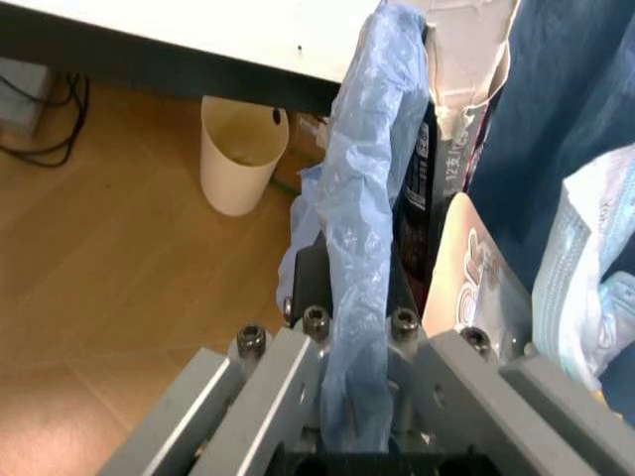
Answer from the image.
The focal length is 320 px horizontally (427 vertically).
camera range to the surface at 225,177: 82.2 cm
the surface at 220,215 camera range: 95.8 cm
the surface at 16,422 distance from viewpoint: 64.7 cm
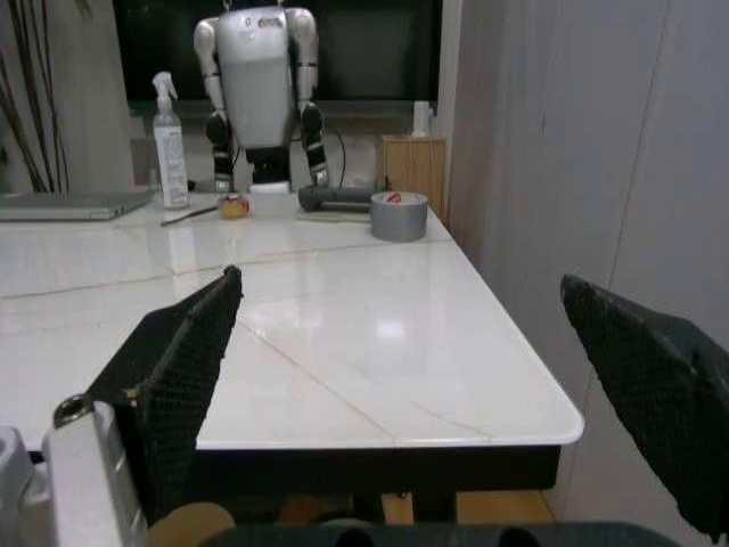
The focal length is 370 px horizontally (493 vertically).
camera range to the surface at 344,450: 26.0 cm
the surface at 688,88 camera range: 74.3 cm
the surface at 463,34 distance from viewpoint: 210.4 cm
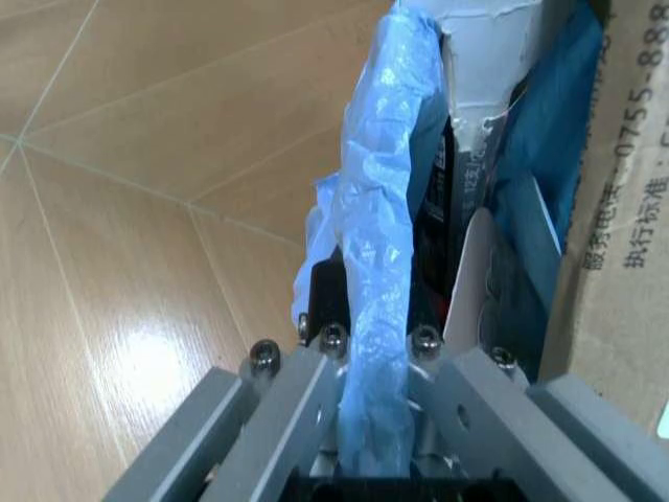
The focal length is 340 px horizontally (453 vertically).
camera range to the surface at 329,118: 49.0 cm
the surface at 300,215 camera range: 43.8 cm
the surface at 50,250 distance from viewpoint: 36.1 cm
